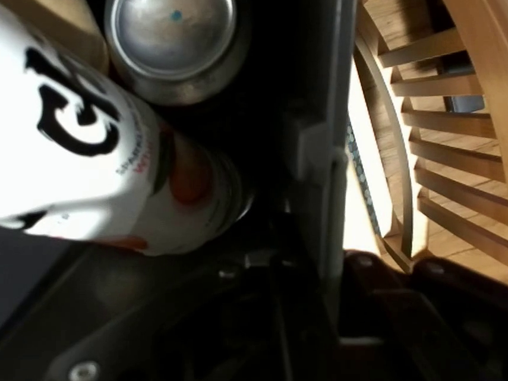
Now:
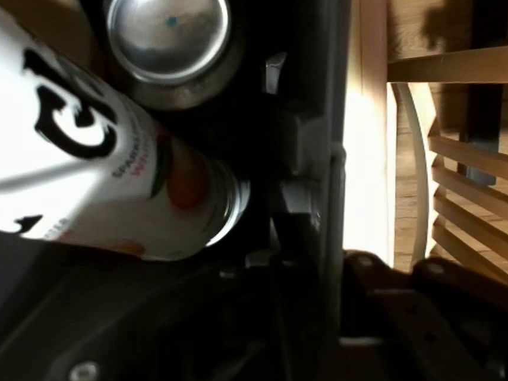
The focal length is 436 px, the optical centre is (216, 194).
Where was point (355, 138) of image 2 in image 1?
hidden
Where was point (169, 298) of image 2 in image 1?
on the gripper
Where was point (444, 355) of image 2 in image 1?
on the gripper
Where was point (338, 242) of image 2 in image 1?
on the gripper
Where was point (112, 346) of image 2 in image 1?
on the gripper
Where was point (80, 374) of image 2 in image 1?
on the gripper
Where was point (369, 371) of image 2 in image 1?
on the gripper
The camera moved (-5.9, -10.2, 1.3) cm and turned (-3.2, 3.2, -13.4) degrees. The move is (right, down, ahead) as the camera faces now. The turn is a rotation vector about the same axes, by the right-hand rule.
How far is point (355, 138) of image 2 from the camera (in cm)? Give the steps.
Match in image 1: hidden, so can't triangulate
Depth ≈ 45.5 cm
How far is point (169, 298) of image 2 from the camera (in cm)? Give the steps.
Match in image 1: it moves with the camera, so can't triangulate
Depth ≈ 10.8 cm
